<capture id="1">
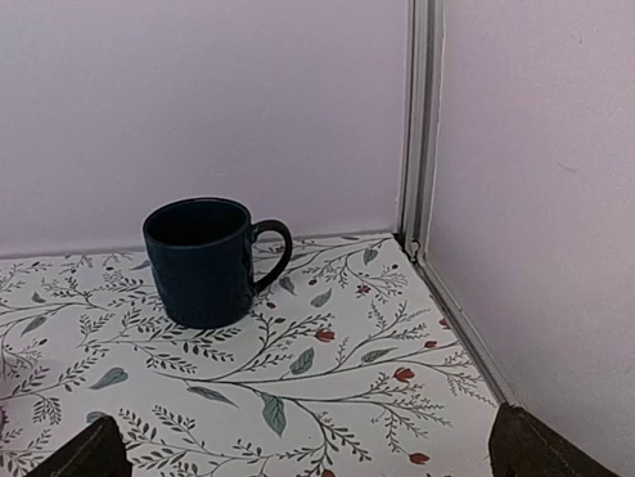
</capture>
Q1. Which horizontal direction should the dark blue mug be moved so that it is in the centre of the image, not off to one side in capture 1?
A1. right

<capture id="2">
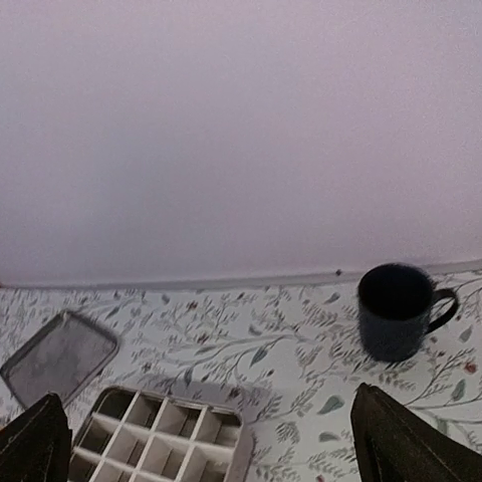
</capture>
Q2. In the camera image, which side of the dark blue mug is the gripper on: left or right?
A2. left

